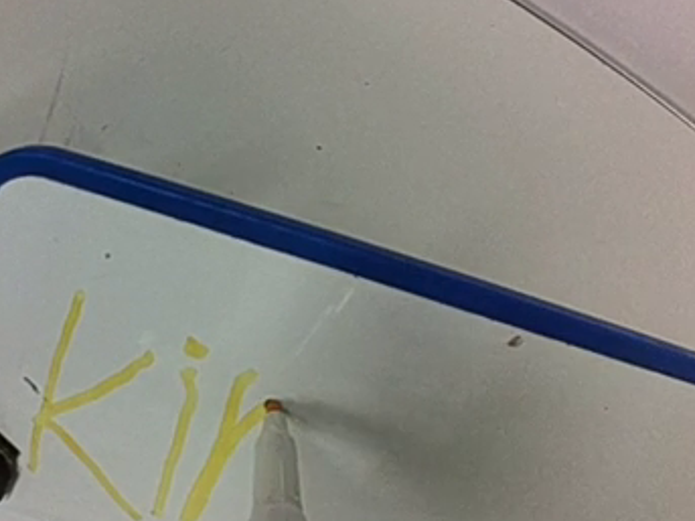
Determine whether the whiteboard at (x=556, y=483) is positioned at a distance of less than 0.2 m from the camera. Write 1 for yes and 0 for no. 1
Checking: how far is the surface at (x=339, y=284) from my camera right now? 0.127 m
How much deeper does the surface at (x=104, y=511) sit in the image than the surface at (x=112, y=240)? 0.031 m
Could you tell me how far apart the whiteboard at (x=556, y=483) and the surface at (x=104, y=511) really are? 0.108 m
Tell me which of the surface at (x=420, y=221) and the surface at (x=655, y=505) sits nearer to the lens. the surface at (x=655, y=505)
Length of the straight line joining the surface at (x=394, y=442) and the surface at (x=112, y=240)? 0.070 m
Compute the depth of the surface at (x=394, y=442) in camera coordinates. 0.140 m
